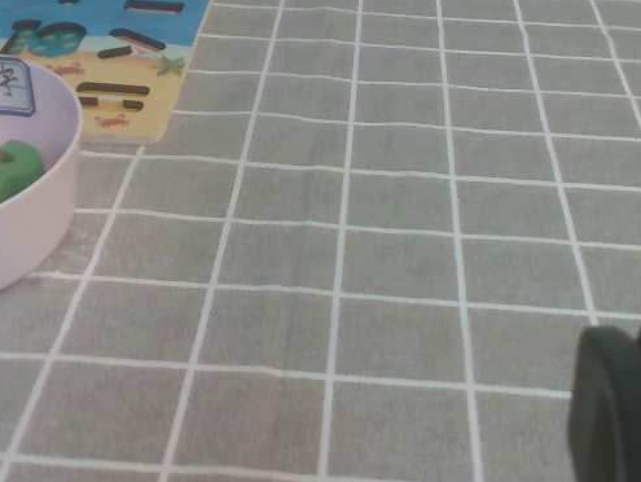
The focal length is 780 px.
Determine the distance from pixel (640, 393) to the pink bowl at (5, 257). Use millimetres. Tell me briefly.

Estimated: 264 mm.

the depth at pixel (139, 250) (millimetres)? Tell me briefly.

I'd estimate 332 mm.

